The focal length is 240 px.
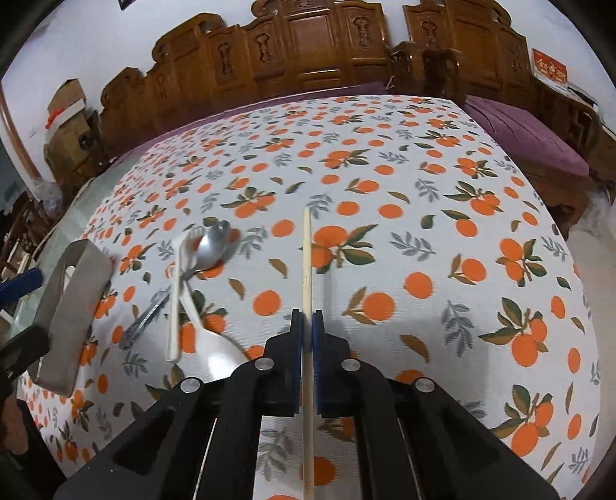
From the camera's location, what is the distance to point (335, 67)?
825 mm

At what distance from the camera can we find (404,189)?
0.215 m

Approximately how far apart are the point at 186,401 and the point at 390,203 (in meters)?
0.211

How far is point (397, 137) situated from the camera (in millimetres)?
283

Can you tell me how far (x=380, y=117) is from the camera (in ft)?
1.105

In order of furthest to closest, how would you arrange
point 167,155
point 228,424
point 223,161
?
point 167,155
point 223,161
point 228,424

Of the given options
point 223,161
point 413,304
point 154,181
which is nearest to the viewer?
point 413,304

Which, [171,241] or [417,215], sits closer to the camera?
[417,215]

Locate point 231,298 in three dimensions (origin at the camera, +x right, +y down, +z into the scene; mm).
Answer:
(-59, 30, 178)

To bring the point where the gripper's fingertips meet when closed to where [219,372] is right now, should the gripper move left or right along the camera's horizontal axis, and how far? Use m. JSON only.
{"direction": "left", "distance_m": 0.061}

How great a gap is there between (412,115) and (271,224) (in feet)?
1.078

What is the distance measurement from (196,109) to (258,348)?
4.697 ft

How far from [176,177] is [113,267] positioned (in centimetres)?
18.8

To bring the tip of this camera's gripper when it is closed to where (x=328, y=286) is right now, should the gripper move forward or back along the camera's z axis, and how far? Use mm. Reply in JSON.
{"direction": "forward", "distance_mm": 39}

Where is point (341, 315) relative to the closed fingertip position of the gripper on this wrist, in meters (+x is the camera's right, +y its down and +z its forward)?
(0.022, 0.000, 0.024)

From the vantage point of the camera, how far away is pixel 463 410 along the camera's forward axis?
0.050 metres

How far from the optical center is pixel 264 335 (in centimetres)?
15.5

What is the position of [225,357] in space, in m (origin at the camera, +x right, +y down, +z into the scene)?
(-0.055, 0.067, 0.146)

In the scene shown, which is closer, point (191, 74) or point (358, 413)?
point (358, 413)

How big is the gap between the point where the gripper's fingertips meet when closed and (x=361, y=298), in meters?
0.047

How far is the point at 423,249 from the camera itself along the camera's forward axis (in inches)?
6.66

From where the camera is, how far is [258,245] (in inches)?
8.12

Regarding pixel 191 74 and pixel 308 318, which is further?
pixel 191 74

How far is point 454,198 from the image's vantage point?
196 mm

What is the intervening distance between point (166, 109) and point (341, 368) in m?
1.650

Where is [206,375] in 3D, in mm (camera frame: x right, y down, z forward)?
(-70, 82, 142)

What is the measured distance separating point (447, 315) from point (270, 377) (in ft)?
0.401
